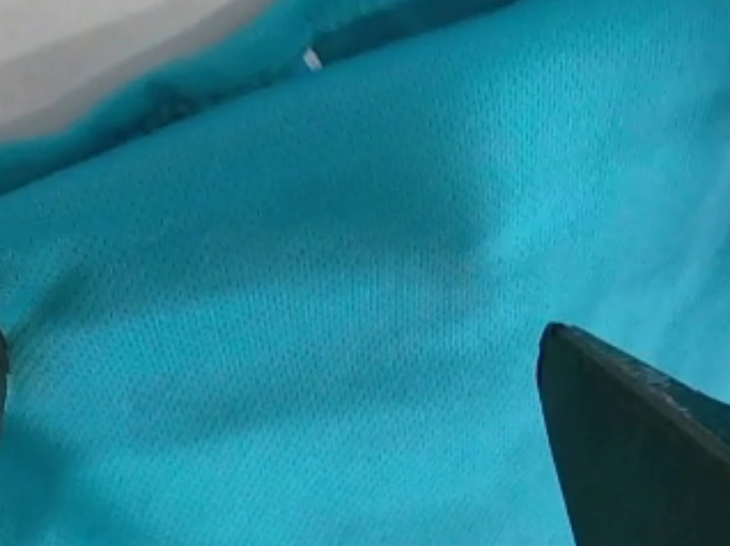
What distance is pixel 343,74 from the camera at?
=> roughly 144 mm
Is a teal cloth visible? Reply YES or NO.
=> YES
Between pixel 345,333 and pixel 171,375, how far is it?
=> roughly 31 mm
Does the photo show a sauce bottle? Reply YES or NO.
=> NO
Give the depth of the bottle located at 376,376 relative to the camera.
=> bottle not visible
